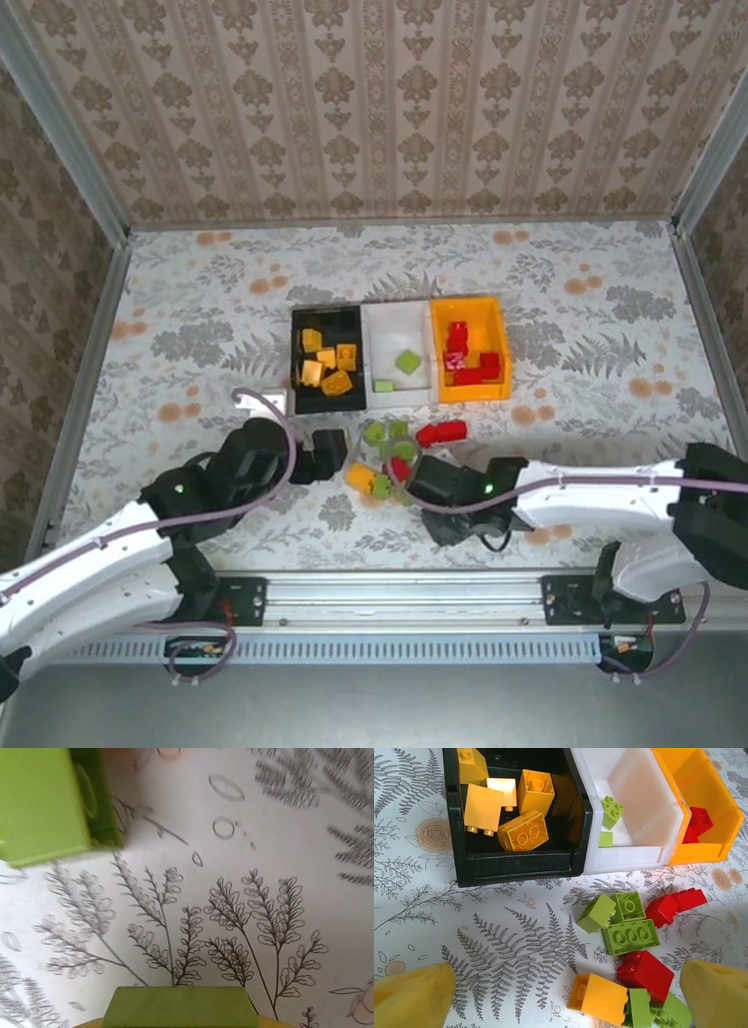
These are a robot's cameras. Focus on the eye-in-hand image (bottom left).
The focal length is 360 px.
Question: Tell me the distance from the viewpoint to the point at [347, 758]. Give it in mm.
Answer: It's 102 millimeters away.

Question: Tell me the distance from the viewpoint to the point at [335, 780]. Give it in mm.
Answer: It's 102 millimeters away.

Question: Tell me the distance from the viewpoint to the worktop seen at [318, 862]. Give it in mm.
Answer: It's 105 millimeters away.

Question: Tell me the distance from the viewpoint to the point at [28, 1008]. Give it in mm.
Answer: It's 113 millimeters away.

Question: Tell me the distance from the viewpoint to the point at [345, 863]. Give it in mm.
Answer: It's 105 millimeters away.

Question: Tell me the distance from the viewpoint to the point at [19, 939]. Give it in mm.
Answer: It's 111 millimeters away.

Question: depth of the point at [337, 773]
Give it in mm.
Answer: I'd estimate 102 millimeters.

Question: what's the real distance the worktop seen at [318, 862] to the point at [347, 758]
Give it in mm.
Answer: roughly 30 millimeters

